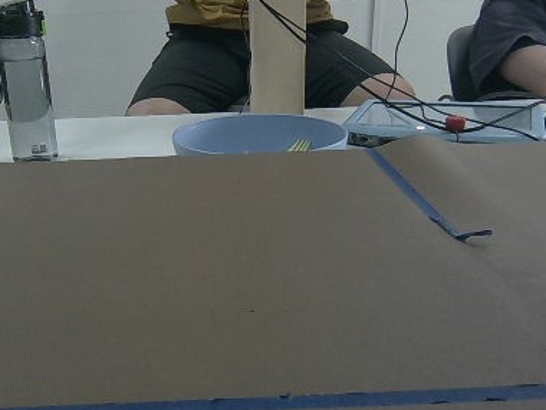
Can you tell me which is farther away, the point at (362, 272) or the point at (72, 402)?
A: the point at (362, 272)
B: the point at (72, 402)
A
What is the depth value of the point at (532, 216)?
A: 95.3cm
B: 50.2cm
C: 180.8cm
B
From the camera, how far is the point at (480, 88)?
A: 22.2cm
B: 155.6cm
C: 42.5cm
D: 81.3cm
B
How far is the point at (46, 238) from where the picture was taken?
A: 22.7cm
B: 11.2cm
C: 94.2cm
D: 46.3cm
D
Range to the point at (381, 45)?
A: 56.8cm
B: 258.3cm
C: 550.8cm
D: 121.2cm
B
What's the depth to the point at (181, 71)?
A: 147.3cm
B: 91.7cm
A
